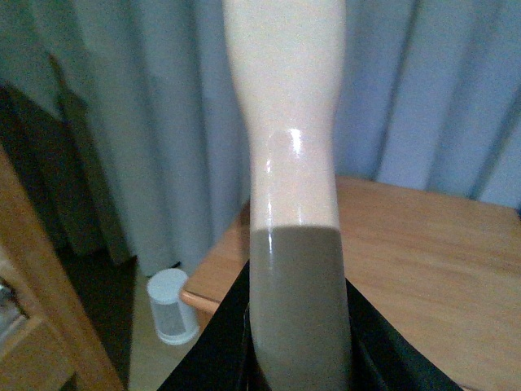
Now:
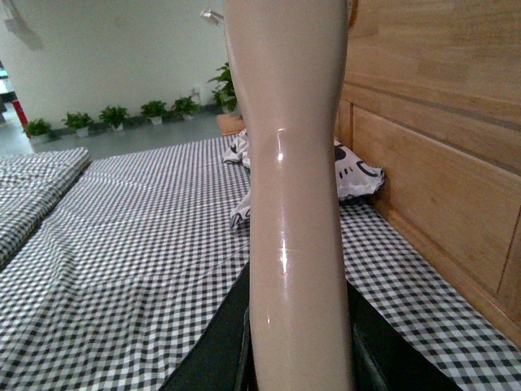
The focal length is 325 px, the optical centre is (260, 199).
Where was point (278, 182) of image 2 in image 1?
moved
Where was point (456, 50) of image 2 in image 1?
out of view
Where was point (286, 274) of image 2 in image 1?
moved
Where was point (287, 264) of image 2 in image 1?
moved
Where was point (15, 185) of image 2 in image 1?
out of view
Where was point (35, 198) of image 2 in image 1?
out of view
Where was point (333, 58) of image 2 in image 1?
moved
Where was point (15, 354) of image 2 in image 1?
out of view
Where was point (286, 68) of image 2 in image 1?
moved
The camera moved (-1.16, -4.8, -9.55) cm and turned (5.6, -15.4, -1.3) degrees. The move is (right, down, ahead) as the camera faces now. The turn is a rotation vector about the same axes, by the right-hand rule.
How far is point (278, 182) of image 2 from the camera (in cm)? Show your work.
Match in image 1: it moved, so can't triangulate
Depth by eye ≈ 8.3 cm
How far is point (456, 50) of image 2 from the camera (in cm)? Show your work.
Match in image 1: out of view, so can't triangulate
Depth by eye ≈ 49.3 cm
